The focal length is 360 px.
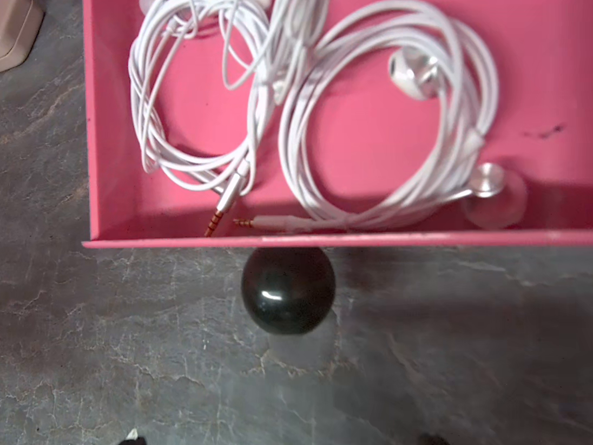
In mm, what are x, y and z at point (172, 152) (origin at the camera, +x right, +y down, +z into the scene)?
(-53, -27, 154)

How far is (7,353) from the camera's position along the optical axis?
237 mm

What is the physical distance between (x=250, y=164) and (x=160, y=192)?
1.97 inches

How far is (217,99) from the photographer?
0.494ft

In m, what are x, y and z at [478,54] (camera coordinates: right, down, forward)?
(0.048, -0.041, 0.104)

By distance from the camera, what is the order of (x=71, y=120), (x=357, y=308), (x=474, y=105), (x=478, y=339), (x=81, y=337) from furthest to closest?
(x=71, y=120) → (x=81, y=337) → (x=357, y=308) → (x=478, y=339) → (x=474, y=105)

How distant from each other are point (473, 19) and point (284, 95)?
60 millimetres

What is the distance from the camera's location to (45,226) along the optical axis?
0.875 ft

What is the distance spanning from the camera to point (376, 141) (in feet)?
0.41

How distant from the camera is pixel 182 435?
0.16m

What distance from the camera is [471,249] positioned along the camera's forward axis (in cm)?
13.7

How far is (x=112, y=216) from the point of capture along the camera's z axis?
150 millimetres

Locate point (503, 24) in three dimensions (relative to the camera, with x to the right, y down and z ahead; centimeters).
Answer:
(5.7, -5.1, 11.0)

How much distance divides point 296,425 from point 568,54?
14.1cm

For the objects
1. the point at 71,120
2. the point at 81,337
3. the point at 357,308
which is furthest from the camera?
the point at 71,120

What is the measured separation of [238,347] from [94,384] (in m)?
0.10

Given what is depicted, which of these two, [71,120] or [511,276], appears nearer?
[511,276]

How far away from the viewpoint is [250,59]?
0.14 meters

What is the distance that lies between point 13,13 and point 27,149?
0.496 feet

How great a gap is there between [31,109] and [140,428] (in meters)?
0.31

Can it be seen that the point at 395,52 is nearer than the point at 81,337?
Yes

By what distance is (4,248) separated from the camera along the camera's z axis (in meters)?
0.28

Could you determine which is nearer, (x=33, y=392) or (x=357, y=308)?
(x=357, y=308)
